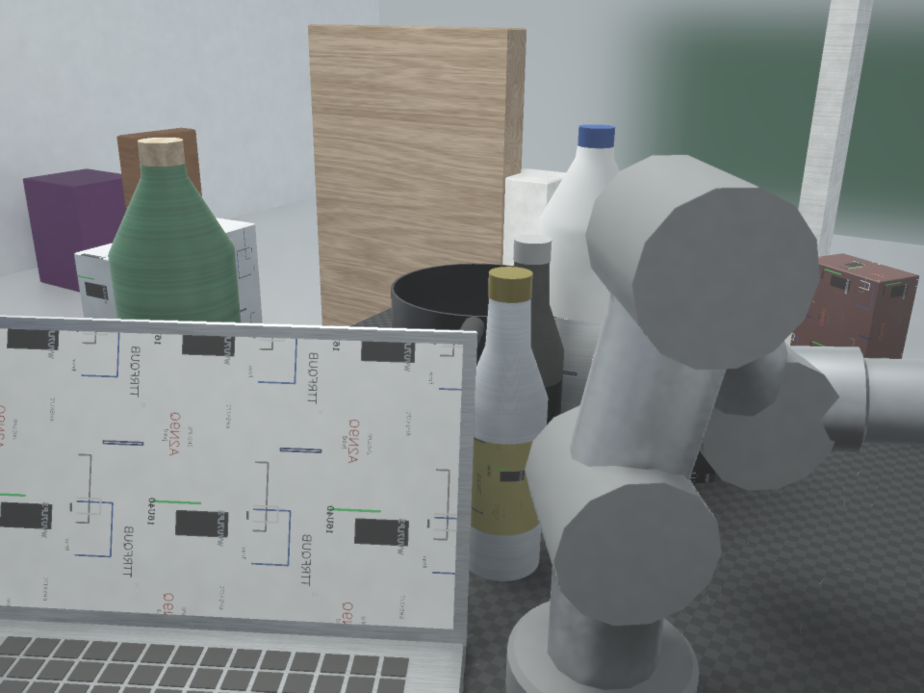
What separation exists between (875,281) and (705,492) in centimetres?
26.9

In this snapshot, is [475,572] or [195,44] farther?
[195,44]

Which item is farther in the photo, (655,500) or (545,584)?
(545,584)

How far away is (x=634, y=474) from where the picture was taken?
1.417ft

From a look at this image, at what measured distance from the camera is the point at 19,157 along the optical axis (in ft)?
12.46

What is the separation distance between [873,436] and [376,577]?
326 mm

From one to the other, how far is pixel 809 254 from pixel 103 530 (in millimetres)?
467

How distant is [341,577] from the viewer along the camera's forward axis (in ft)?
1.84

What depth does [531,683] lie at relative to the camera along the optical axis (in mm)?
491

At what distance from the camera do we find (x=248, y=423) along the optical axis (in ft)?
1.85

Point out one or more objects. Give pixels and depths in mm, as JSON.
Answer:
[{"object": "bottle", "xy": [506, 434], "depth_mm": 593}]

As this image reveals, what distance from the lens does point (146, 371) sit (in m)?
0.57

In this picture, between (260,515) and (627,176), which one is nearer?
(627,176)

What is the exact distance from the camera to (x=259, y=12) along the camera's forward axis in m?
4.88

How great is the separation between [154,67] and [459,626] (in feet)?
14.40

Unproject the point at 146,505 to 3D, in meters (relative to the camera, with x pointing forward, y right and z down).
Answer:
(0.567, -0.210, 0.106)

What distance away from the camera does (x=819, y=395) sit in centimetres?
51.3

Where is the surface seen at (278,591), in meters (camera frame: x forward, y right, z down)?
(0.562, -0.121, 0.162)
